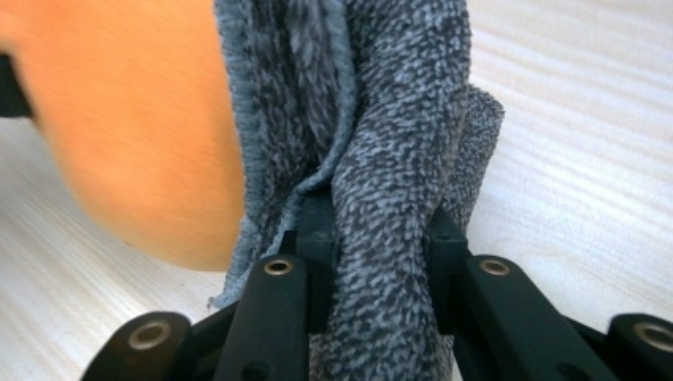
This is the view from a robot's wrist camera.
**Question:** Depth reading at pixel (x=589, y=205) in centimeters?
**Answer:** roughly 15.7 cm

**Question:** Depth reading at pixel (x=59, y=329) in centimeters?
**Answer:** roughly 16.8 cm

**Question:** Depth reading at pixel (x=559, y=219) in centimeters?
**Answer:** roughly 15.7 cm

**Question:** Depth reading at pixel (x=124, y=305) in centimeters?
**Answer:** roughly 16.8 cm

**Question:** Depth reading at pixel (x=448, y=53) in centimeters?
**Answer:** roughly 7.7 cm

